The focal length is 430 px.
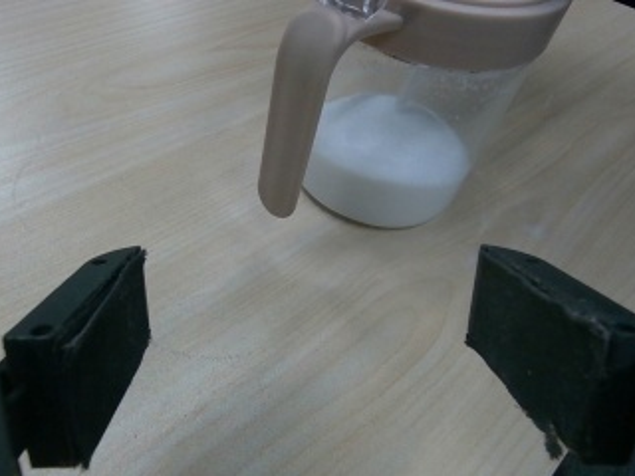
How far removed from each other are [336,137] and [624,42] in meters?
0.333

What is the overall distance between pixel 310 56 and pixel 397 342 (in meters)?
0.102

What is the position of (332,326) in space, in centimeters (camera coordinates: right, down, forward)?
(0.5, 3.2, 15.9)

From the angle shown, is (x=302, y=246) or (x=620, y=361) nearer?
(x=620, y=361)

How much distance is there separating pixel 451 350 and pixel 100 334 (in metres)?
0.128

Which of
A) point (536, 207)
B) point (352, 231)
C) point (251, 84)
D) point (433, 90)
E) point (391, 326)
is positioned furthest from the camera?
point (251, 84)

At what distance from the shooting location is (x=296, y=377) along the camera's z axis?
5.66 inches

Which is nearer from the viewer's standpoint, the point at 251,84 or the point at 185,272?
the point at 185,272

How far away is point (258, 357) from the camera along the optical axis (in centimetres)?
14.5

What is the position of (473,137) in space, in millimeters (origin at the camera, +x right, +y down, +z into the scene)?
(58, -37, 167)

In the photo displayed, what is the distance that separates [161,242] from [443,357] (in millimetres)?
116

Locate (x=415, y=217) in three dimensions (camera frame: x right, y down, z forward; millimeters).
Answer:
(42, -9, 191)

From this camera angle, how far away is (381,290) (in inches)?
6.83

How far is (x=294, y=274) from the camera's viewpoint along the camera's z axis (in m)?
0.171

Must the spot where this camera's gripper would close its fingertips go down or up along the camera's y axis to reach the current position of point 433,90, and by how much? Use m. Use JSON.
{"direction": "up", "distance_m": 0.055}

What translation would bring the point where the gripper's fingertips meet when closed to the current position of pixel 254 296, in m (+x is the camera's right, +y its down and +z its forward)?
(-0.022, 0.014, 0.047)

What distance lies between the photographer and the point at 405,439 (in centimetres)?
13.8

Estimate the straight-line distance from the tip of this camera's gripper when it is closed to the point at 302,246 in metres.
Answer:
0.067

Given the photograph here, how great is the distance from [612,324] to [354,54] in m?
0.106

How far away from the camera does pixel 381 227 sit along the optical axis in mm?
195

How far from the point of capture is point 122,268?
8.1 cm

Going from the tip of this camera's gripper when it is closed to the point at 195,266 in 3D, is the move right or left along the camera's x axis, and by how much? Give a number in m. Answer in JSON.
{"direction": "left", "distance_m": 0.046}

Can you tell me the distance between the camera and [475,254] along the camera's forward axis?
0.640ft

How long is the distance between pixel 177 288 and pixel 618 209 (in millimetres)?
220

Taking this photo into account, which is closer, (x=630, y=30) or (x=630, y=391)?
(x=630, y=391)

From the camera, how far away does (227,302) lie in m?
0.157

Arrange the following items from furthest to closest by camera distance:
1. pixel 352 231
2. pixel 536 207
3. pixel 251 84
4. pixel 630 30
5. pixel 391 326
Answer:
pixel 630 30 > pixel 251 84 > pixel 536 207 > pixel 352 231 > pixel 391 326
